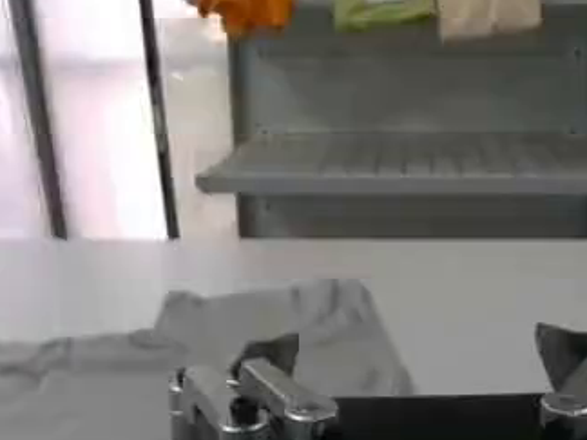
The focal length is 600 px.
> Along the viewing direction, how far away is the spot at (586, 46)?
About 1.36 m
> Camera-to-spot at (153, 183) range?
About 1.98 m
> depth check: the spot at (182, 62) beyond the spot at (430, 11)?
Yep
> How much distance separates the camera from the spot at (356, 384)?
About 0.41 m
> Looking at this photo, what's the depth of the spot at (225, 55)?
About 1.79 m
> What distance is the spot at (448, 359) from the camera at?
About 0.43 m
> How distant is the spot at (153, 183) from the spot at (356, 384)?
About 1.65 m
